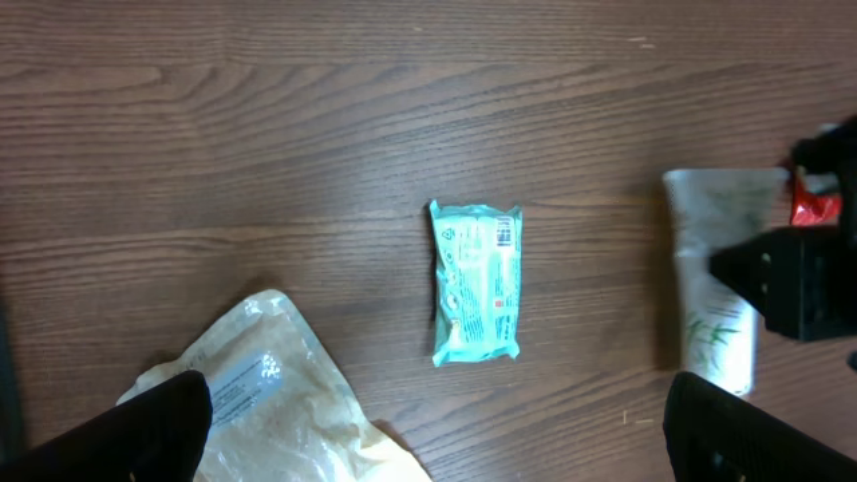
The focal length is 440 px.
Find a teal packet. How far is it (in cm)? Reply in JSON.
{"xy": [477, 232], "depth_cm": 34.8}
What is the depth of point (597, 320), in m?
0.401
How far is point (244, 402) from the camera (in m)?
0.309
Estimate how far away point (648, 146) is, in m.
0.407
